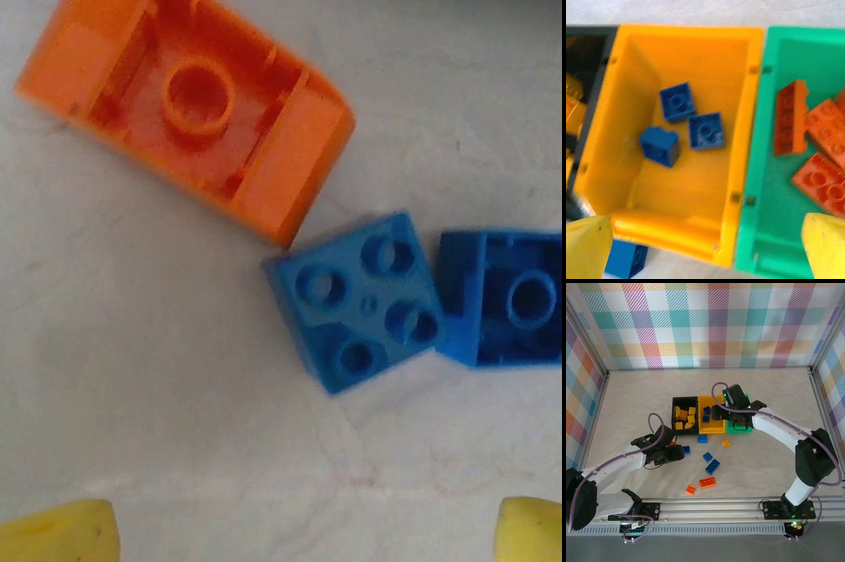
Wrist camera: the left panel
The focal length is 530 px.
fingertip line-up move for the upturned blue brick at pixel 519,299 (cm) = 5.1 to the right; 2.3 up
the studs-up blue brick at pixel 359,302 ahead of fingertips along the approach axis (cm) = 3.6
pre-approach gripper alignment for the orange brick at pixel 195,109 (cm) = 2.2 to the left; 6.5 up
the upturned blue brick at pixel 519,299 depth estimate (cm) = 12.5
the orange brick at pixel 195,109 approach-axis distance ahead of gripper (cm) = 4.4
